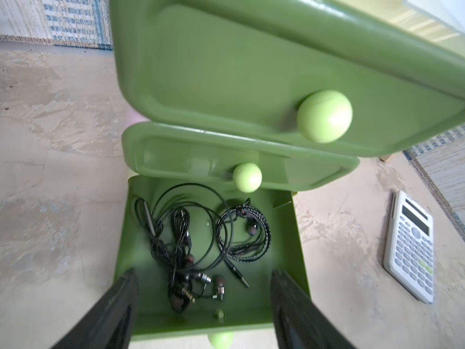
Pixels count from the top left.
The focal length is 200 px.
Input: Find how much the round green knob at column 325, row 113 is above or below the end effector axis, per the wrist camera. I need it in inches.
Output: 2.7 up
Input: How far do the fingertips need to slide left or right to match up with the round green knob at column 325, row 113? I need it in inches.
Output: 2.1 right
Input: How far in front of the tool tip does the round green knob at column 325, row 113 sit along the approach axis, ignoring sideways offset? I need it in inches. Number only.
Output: 1.1
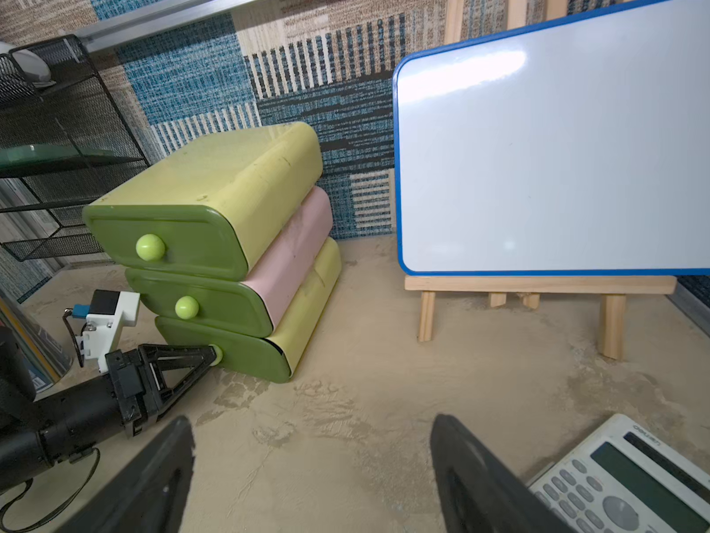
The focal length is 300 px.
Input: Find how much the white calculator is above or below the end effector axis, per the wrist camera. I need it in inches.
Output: 6.0 down
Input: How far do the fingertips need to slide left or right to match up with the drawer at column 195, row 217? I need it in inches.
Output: 3.9 left
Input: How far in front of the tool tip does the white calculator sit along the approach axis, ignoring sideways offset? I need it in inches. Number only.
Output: 2.9
